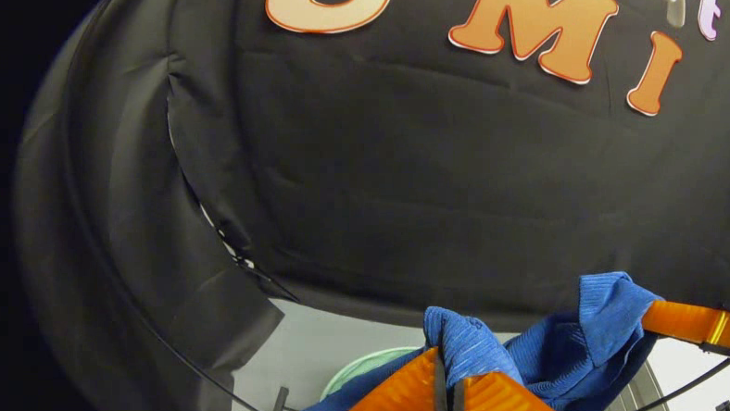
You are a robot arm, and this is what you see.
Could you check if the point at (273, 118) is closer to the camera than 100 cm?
Yes.
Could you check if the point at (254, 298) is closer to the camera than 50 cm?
No.
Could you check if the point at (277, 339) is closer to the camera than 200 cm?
Yes.
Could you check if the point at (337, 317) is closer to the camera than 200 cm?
Yes.
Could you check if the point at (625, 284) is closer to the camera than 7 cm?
No.
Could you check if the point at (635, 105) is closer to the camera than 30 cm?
No.
